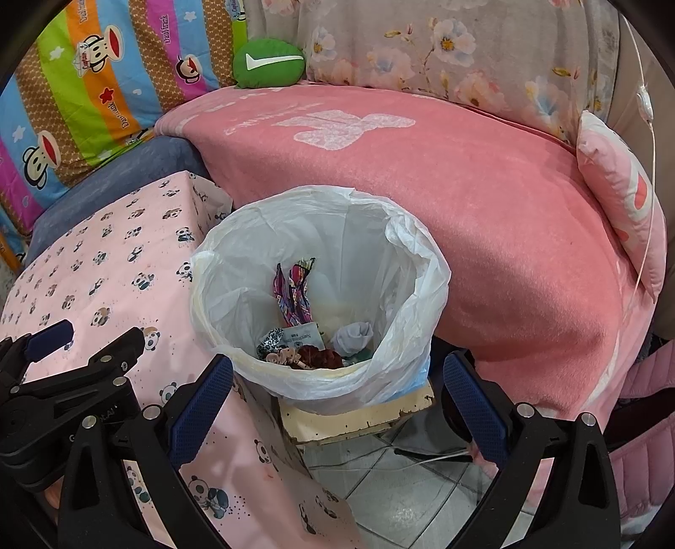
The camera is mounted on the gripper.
I need to know which of the point at [239, 459] and the point at [459, 97] is farther from the camera. the point at [459, 97]
Which of the point at [327, 458] and the point at [196, 347] is at the front, depth-wise? the point at [196, 347]
How much distance separates the camera from the point at [516, 210]? 27.6 centimetres
What's the camera depth reading for the point at [466, 319]? 31.2 centimetres
